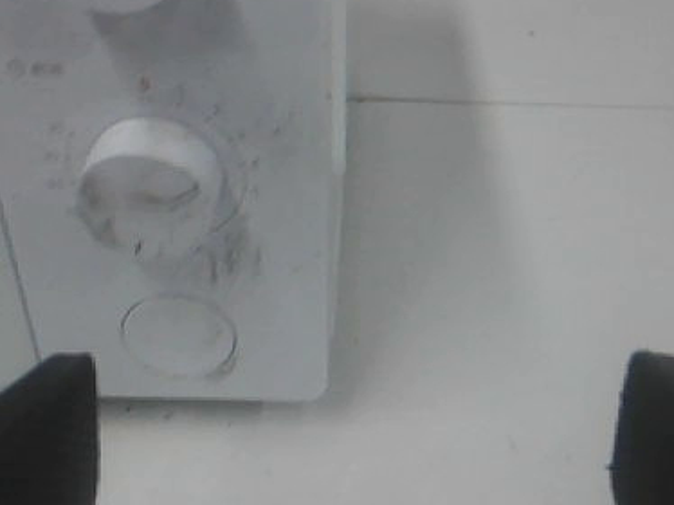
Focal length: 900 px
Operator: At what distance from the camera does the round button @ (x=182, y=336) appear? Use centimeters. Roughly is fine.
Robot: 28 cm
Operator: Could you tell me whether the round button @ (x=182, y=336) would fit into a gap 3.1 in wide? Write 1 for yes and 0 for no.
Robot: 1
